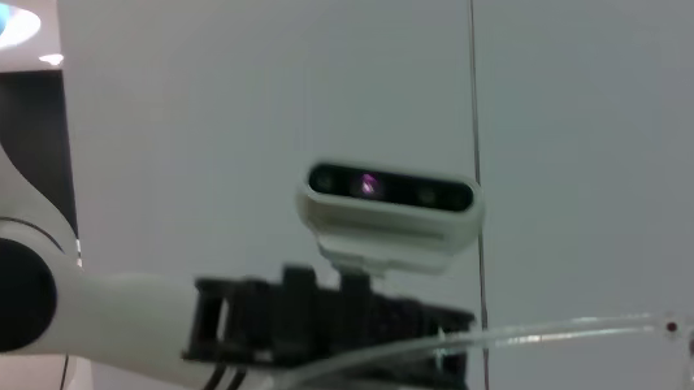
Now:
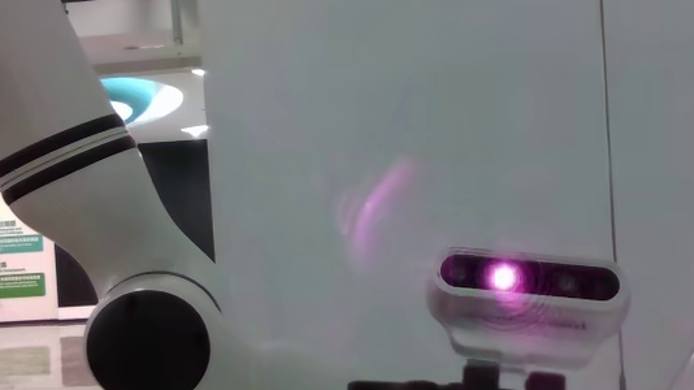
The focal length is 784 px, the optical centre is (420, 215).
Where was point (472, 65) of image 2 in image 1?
[343, 2]
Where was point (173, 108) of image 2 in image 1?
[30, 34]
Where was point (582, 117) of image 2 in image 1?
[452, 59]
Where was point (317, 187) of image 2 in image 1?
[184, 124]
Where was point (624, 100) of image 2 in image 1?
[491, 43]
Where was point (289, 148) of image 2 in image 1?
[152, 83]
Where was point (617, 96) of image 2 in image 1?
[485, 39]
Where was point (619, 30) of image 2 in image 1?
out of view
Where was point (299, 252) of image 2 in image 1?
[166, 191]
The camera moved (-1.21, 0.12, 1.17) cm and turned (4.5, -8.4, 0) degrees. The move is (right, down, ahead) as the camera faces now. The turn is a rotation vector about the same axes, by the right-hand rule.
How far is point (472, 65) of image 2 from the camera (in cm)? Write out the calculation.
Match in image 1: (343, 2)
Lens distortion: small
With the camera's turn undone = (343, 2) rotated by (-4.5, 8.4, 0) degrees = (459, 68)
Disparity in x = 459 - 472 = -13 px
Pixels from centre = 459 - 420 = 39 px
Depth = (focal length * move right - pixels from centre * move ahead) / disparity = (784 * (-1.21) - 39 * 1.17) / (-13) = (-948.64 - 45.63) / (-13) = -994.27 / (-13) = 76.5 cm
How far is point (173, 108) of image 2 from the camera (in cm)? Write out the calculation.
Match in image 1: (30, 34)
Lens distortion: small
With the camera's turn undone = (30, 34) rotated by (-4.5, 8.4, 0) degrees = (169, 106)
Disparity in x = 169 - 173 = -4 px, too small to triangulate
Estimated depth ≈ 239.4 cm
